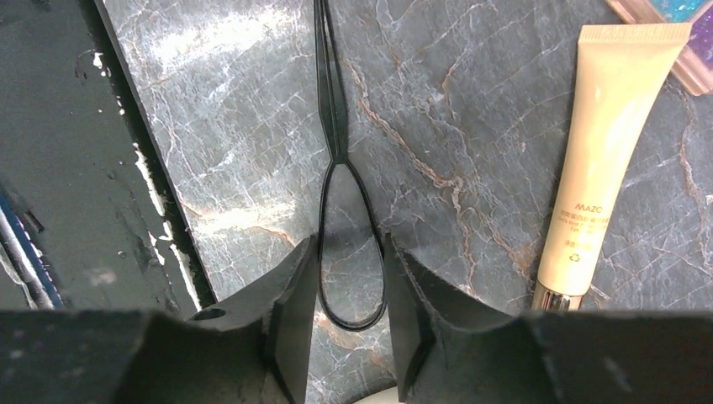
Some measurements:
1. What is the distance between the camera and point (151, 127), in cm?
around 13.9 cm
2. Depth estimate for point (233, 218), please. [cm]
around 15.0 cm
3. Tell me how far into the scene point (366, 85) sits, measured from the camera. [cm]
around 13.4 cm
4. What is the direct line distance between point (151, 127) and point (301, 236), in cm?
around 7.2 cm
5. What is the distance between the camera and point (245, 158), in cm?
around 14.3 cm
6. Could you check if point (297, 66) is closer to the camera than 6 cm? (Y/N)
N
